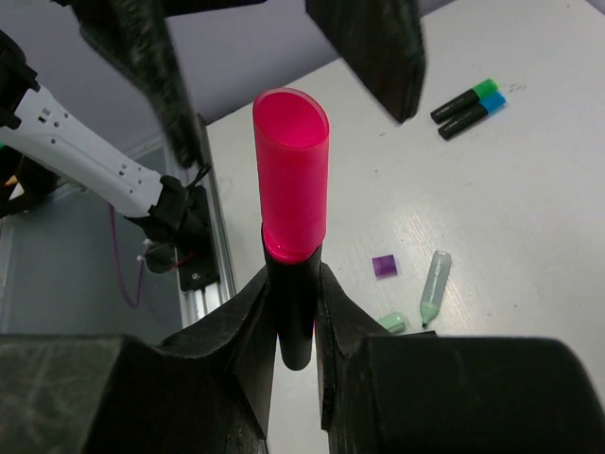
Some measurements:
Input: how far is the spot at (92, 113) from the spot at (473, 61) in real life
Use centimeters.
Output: ~72.2 cm.
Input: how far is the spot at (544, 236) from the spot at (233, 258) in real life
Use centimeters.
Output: ~45.4 cm.
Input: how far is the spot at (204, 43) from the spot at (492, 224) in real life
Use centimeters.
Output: ~58.3 cm.
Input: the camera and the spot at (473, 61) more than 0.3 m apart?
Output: Yes.
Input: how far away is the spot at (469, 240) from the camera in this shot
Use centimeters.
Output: ~50.1 cm.
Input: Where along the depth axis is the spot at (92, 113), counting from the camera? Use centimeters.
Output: ~73.3 cm.
